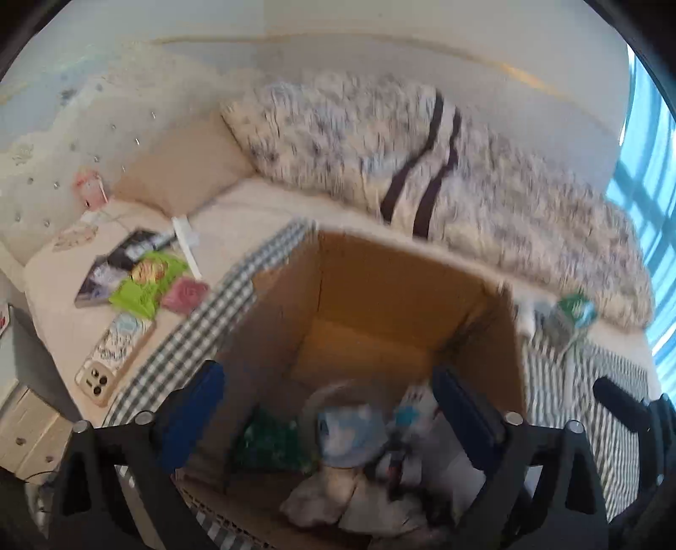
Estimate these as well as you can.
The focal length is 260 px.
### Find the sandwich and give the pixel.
Not found

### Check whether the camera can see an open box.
Yep

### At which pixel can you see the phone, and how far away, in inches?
114,360, 10.5 inches

